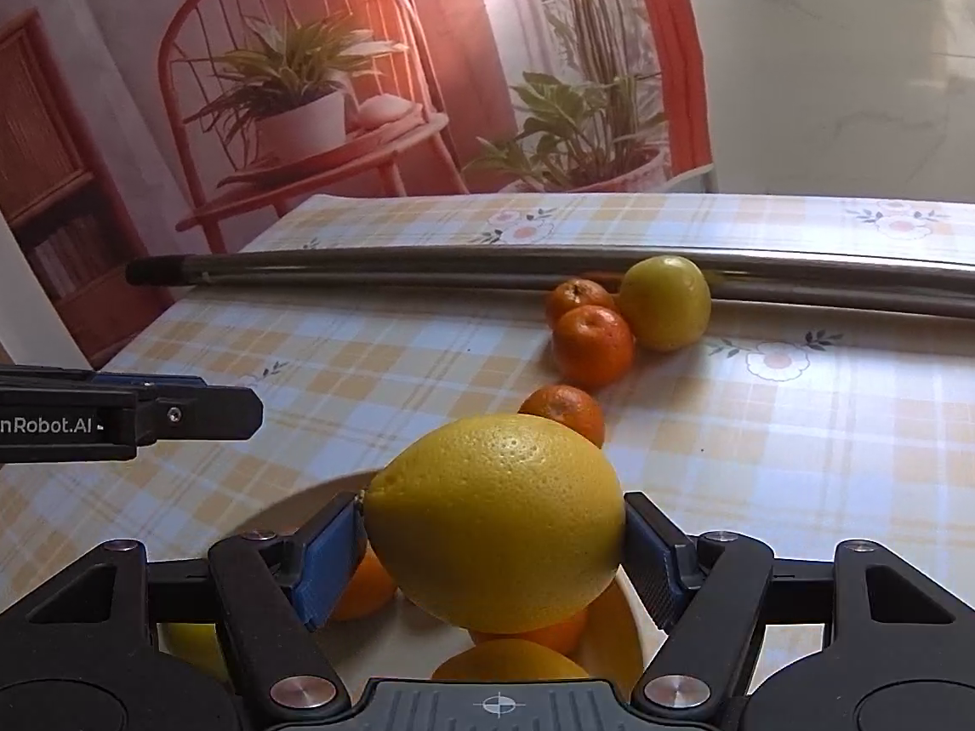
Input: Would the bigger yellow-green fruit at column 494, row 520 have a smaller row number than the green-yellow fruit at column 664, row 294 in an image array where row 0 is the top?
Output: no
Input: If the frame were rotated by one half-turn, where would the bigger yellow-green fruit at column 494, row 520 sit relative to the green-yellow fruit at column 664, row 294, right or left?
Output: right
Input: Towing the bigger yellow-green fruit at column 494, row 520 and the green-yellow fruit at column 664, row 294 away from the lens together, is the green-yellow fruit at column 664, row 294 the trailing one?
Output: no
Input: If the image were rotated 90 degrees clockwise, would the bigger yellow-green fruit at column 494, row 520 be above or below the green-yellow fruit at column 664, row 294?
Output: above
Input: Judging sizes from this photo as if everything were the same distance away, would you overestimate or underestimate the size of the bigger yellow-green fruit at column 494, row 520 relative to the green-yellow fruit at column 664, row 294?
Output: overestimate
